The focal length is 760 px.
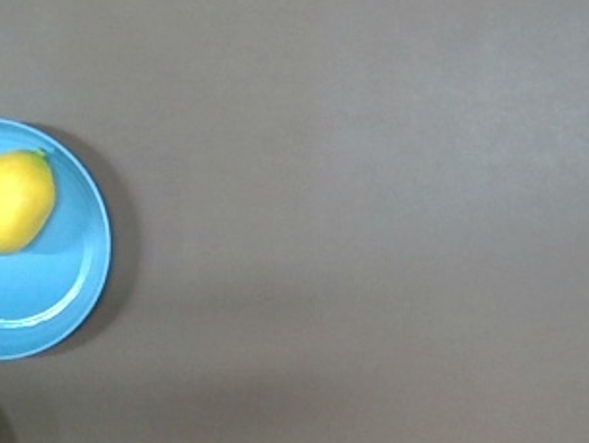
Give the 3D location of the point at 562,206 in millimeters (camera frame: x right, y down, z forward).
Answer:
(226, -13, 616)

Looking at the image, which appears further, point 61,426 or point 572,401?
point 61,426

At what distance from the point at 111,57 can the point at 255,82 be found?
0.12m

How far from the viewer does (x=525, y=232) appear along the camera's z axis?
2.034 ft

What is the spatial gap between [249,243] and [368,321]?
0.12m

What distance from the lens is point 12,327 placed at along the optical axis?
661mm

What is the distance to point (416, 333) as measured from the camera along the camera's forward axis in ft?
2.08

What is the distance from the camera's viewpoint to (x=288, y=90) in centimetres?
64.2

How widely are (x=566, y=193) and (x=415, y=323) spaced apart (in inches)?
6.67

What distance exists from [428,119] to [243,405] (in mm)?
291

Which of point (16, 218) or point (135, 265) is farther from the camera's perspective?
point (135, 265)

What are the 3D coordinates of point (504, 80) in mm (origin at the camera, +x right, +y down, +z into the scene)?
(175, -117, 619)

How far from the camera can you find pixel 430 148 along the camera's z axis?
62.8 centimetres

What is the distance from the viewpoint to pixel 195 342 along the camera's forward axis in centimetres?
65.8

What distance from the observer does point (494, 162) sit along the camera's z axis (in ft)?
2.04

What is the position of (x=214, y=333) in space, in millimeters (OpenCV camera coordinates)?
(-67, 97, 655)

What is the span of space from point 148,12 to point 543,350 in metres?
0.44

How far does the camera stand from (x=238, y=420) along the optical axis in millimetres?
655

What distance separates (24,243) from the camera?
0.62m

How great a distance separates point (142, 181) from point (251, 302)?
137 millimetres

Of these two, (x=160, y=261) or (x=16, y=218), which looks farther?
(x=160, y=261)
